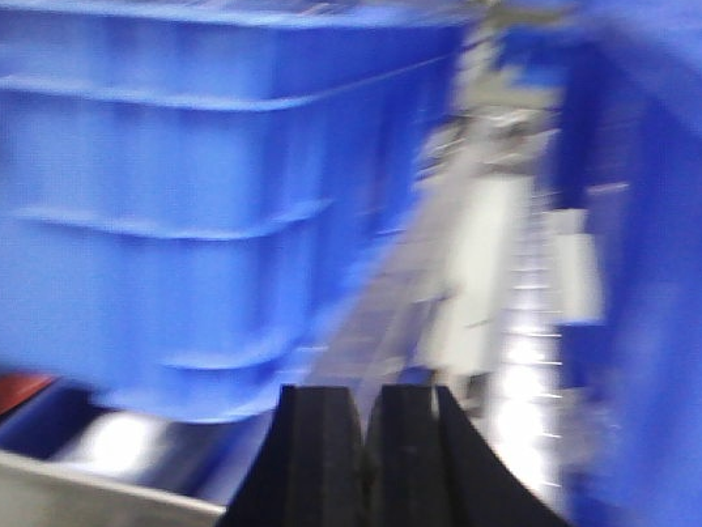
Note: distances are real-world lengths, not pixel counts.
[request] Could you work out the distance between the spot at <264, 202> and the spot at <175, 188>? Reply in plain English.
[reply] Between the spot at <264, 202> and the spot at <175, 188>, the distance is 3.3 cm.
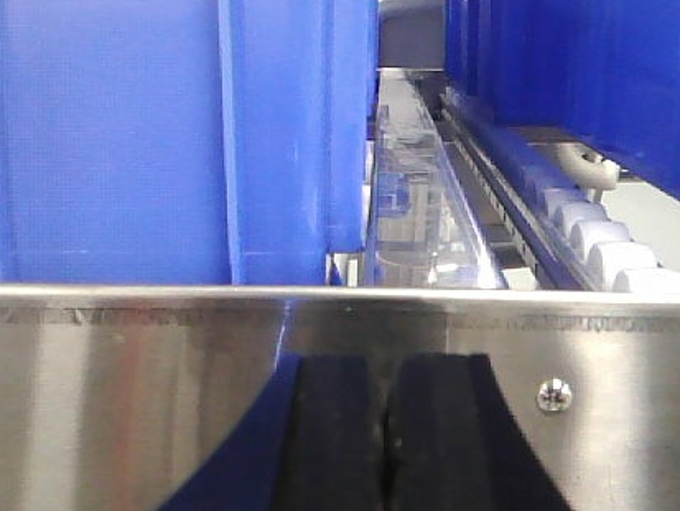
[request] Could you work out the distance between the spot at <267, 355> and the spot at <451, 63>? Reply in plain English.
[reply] Between the spot at <267, 355> and the spot at <451, 63>, the distance is 86.0 cm.
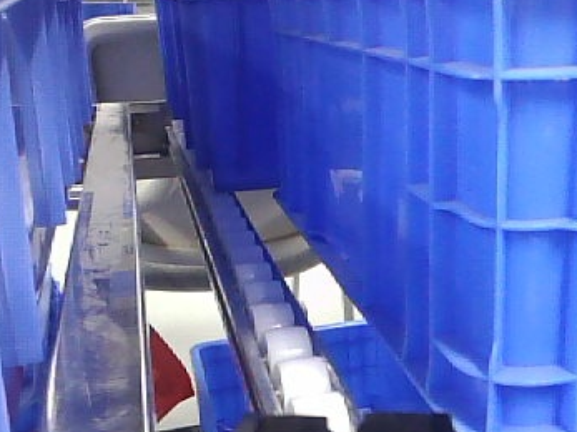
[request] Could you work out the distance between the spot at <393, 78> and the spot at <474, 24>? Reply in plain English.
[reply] Between the spot at <393, 78> and the spot at <474, 24>, the distance is 8.5 cm.
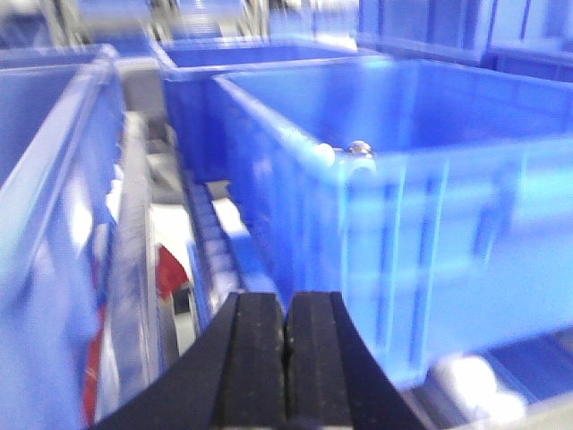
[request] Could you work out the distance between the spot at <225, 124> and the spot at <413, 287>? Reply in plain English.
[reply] Between the spot at <225, 124> and the spot at <413, 287>, the distance is 37.5 cm.
